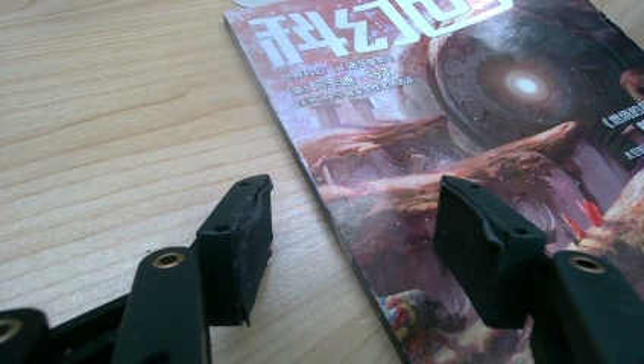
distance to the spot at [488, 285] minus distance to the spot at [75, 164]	-44 mm
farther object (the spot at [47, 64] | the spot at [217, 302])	The spot at [47, 64]
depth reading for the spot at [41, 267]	94 mm
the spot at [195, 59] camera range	155 mm
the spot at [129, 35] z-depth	160 mm
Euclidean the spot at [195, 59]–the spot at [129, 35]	37 mm
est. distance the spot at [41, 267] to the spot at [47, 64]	97 mm
